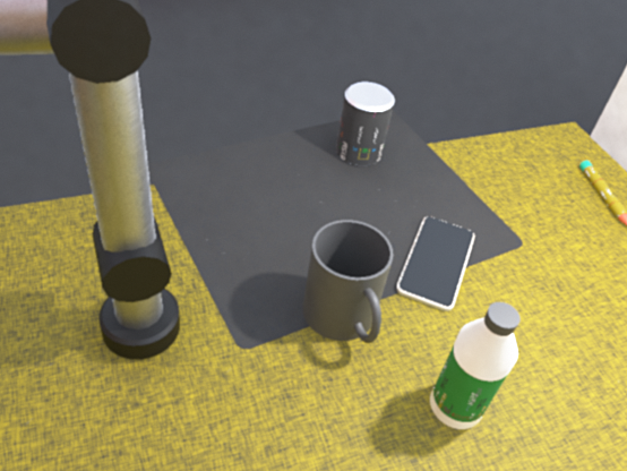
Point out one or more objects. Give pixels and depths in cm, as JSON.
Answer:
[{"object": "marker", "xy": [606, 193], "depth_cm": 97.0}, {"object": "can", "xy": [363, 123], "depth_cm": 91.0}, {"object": "phone", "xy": [436, 264], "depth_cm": 83.1}, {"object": "bottle", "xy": [475, 367], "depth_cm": 59.8}]

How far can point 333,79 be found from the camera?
2.520m

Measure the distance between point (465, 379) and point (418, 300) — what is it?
0.606ft

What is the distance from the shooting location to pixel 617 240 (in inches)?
36.11

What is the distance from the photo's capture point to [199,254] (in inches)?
31.81

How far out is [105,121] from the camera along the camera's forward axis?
0.482 metres

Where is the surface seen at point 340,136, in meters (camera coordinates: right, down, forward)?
(0.041, -0.153, 0.957)

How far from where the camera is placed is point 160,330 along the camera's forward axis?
0.680 meters

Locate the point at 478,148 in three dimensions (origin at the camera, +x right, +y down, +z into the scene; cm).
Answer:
(27.6, -14.5, 104.0)

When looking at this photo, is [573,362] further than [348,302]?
Yes

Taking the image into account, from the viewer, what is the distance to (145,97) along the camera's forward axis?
2289 millimetres

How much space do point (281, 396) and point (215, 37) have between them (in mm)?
2253

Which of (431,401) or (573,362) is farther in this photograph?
(573,362)

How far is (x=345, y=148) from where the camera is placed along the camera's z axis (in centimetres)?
95.5

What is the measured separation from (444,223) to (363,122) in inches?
7.37

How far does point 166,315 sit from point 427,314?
12.51 inches

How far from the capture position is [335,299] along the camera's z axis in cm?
68.6
